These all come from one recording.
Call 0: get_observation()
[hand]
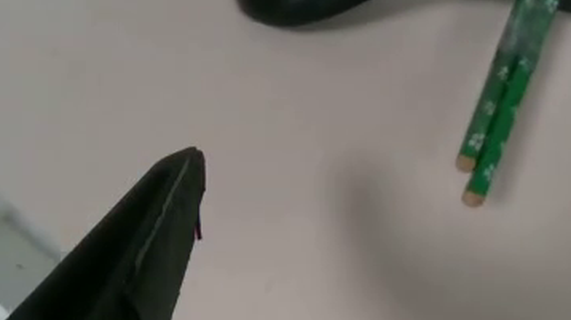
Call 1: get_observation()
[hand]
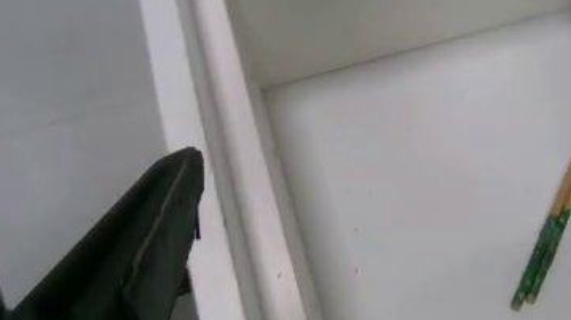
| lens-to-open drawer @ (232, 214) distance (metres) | 0.246 |
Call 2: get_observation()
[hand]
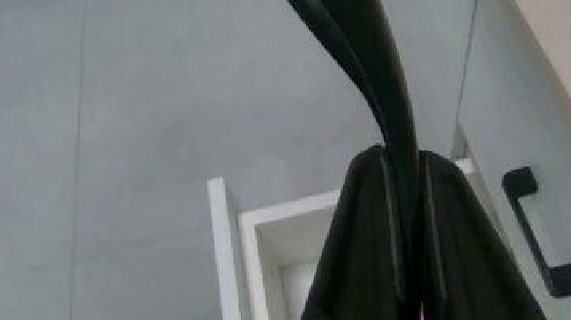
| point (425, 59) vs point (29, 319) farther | point (29, 319) |
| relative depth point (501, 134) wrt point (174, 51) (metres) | -1.105 |
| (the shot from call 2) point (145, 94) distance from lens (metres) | 1.456 |
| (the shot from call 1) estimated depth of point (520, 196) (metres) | 0.383 |
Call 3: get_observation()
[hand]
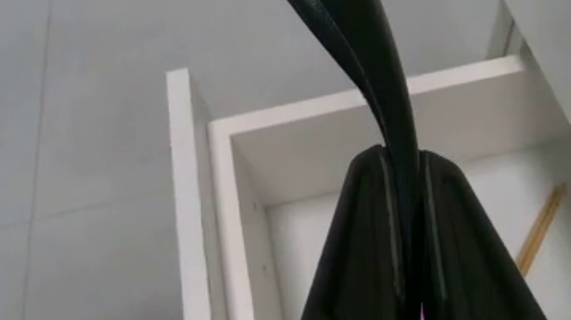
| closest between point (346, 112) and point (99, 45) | point (346, 112) |
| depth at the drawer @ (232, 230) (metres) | 0.406 |
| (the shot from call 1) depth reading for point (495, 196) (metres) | 0.386 |
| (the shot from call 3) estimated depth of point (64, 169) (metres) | 1.153 |
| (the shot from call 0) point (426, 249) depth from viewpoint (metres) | 0.223 |
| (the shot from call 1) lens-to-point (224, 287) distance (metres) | 0.216 |
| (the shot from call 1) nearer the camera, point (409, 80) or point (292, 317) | point (292, 317) |
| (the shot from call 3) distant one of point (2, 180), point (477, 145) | point (2, 180) |
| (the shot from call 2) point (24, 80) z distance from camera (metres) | 1.576 |
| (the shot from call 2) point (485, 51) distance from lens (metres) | 0.407 |
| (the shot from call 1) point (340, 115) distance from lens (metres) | 0.426 |
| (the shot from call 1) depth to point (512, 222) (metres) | 0.376 |
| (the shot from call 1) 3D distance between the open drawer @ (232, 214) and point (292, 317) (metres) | 0.055 |
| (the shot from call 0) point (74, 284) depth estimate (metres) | 0.086 |
